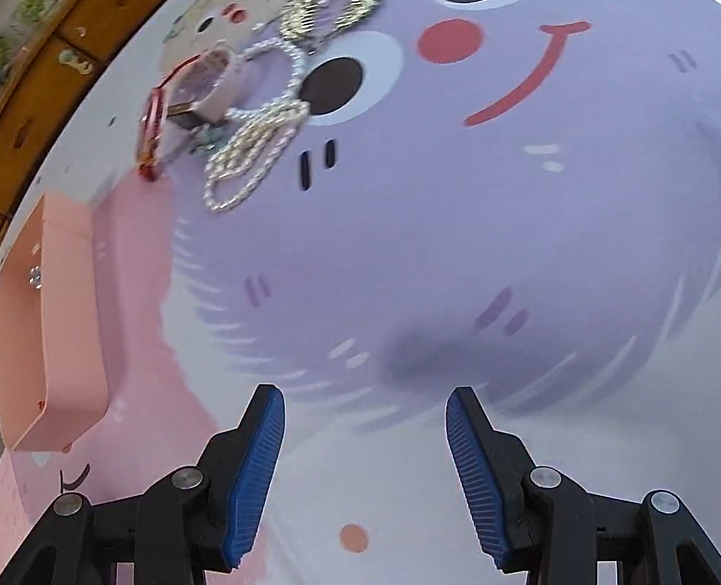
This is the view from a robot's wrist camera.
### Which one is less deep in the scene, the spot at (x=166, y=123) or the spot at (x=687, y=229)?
the spot at (x=687, y=229)

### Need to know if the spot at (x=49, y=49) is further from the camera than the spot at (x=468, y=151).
yes

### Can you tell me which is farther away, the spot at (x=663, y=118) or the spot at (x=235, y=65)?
the spot at (x=235, y=65)

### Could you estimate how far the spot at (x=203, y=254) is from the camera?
approximately 8.3 inches

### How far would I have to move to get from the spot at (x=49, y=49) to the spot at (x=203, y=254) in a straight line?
approximately 33.9 inches

